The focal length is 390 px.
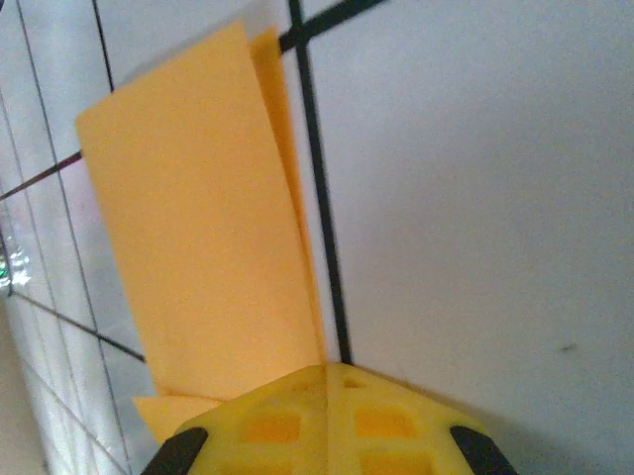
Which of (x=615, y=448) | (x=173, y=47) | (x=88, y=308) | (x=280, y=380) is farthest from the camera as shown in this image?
(x=88, y=308)

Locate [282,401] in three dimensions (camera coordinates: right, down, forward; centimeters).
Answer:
(-0.6, 3.0, 7.2)

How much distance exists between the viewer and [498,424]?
6.7cm

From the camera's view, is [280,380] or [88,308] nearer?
[280,380]

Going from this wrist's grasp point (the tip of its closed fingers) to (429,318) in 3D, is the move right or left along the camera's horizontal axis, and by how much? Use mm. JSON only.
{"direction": "right", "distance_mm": 19}

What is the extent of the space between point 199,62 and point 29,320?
1.377 ft

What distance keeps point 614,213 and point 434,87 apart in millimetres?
31

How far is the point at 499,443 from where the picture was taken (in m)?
0.068

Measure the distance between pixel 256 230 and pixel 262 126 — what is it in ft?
0.086

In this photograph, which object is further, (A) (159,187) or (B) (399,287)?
(A) (159,187)

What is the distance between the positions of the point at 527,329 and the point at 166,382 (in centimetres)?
15.0

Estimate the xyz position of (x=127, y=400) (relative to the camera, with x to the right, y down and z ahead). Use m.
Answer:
(-0.106, 0.089, 0.217)

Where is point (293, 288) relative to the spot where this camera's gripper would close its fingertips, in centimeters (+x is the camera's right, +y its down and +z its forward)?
(-0.8, -2.3, 0.4)

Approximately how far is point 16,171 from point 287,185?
0.308 metres

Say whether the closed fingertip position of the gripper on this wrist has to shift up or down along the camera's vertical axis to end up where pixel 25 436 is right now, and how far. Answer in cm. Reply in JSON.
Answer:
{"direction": "down", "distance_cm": 26.1}

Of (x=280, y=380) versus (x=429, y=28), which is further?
(x=280, y=380)

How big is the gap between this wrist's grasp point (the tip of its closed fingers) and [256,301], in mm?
30

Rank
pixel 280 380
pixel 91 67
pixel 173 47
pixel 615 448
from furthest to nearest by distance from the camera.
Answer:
1. pixel 91 67
2. pixel 173 47
3. pixel 280 380
4. pixel 615 448

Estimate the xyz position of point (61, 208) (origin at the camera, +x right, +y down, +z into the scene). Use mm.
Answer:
(-150, -20, 229)

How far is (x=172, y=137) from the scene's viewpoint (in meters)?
0.120

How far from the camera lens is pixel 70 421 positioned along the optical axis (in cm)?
35.8

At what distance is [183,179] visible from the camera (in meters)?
0.121

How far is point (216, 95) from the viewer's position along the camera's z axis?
102 millimetres

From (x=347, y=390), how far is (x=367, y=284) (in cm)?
2.1

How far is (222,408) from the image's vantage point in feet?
0.231

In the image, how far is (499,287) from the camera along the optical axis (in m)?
0.062

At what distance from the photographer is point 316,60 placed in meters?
0.078
